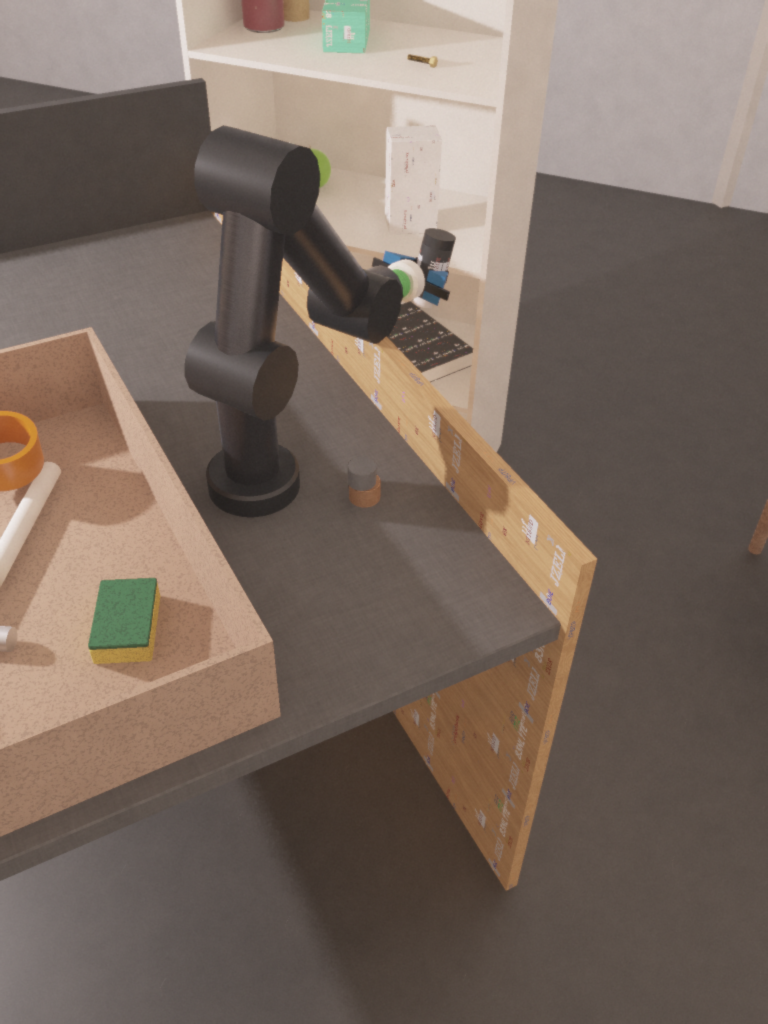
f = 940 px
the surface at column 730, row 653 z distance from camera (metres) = 1.83
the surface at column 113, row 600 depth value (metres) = 1.02
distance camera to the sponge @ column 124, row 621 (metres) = 1.00
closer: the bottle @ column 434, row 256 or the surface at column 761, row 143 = bottle @ column 434, row 256
